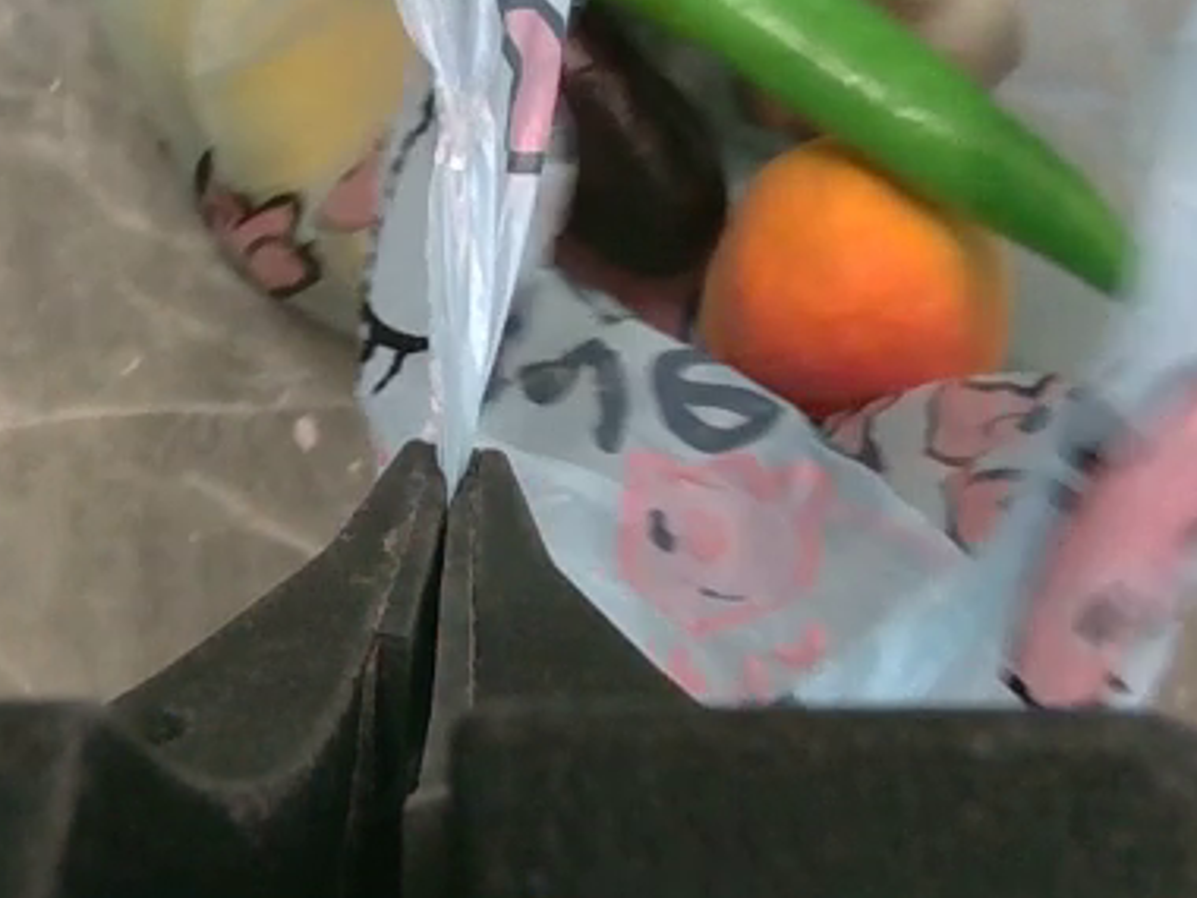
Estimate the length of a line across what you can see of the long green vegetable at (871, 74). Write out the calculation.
Actual size ≈ 3.1 cm
Edge pixels: (831, 137), (903, 25)
Size in the image = √((903 − 831)² + (137 − 25)²) = 133 px
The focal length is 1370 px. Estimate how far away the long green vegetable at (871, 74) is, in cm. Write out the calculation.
Distance = focal length × actual size ÷ size in the image = 1370 × 3.1 ÷ 133 = 31.9 cm
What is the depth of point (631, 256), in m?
0.359
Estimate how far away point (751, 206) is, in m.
0.336
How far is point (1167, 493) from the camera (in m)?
0.178
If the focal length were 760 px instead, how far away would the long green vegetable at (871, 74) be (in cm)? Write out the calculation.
Distance = focal length × actual size ÷ size in the image = 760 × 3.1 ÷ 133 = 17.7 cm
